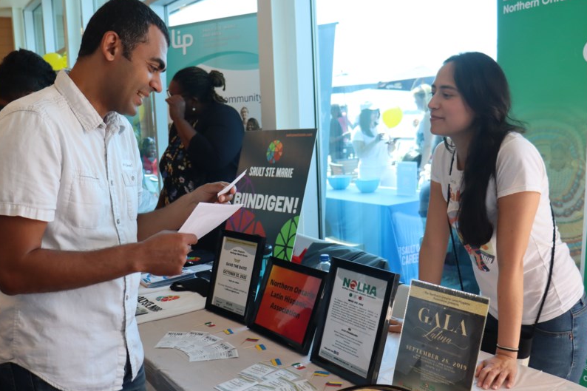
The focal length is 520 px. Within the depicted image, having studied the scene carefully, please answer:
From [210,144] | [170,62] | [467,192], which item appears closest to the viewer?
[467,192]

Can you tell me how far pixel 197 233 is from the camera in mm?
1268

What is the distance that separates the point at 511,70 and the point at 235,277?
127cm

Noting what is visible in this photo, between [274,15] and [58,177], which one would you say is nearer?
[58,177]

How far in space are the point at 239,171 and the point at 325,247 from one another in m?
0.58

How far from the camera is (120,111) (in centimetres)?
126

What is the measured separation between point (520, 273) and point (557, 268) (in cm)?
24

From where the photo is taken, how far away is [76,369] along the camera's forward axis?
1133mm

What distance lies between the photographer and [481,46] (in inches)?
89.1

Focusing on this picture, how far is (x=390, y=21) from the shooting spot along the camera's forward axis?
8.98ft

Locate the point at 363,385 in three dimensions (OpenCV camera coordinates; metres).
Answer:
(0.16, 0.43, 1.17)

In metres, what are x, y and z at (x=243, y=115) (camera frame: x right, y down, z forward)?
(-0.33, -0.52, 3.40)

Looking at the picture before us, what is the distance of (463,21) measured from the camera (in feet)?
7.71

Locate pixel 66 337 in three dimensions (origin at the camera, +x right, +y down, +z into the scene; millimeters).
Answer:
(-502, 314, 1122)

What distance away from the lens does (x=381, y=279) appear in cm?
125

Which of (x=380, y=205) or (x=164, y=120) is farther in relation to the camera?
(x=164, y=120)

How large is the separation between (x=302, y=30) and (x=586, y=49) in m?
1.71

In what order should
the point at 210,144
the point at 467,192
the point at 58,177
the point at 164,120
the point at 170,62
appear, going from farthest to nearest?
the point at 164,120
the point at 170,62
the point at 210,144
the point at 467,192
the point at 58,177

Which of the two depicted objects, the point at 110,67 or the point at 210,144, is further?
the point at 210,144

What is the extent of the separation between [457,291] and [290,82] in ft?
7.25

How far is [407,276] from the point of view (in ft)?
9.09

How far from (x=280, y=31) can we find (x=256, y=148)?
35.3 inches

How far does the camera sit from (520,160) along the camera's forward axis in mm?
1458
